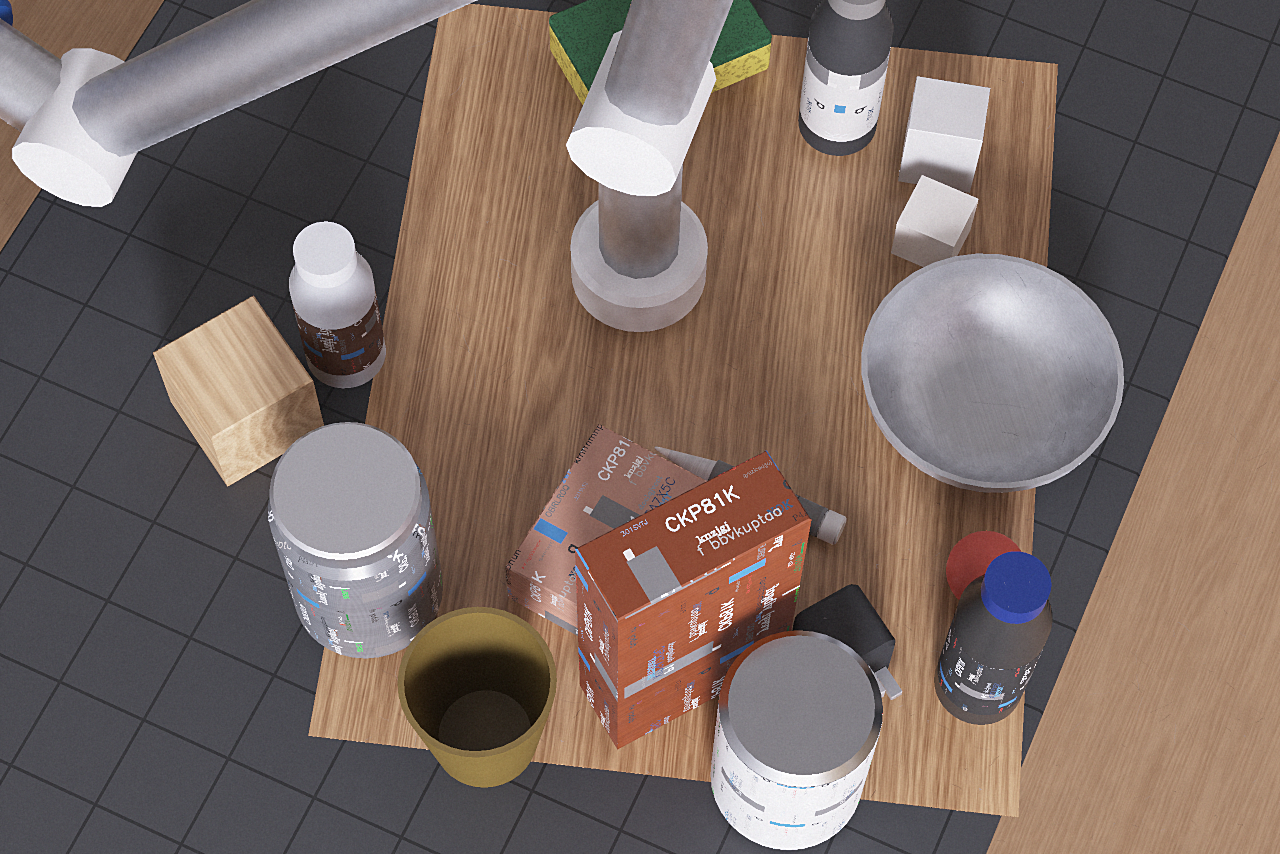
Operator: Which of the two, the block at column 933, row 223 or the can at column 794, row 739, is further from the camera?
Robot: the block
Operator: So how far away from us is the cup at column 478, row 693 in this picture?
Robot: 1.23 m
Operator: Distance of the bottle at column 336, row 307 from the lens?
Robot: 1.23 m
Operator: If you stretched a string from the spot at pixel column 653, row 650 straight to the block at column 933, row 223, how long would it be?
Robot: 0.32 m
Operator: Say the depth of the spot at pixel column 985, row 160.
Robot: 1.37 m
Operator: Between the spot at pixel column 150, row 36 and the spot at pixel column 1009, row 705, which is further from where the shot was taken?
Robot: the spot at pixel column 150, row 36
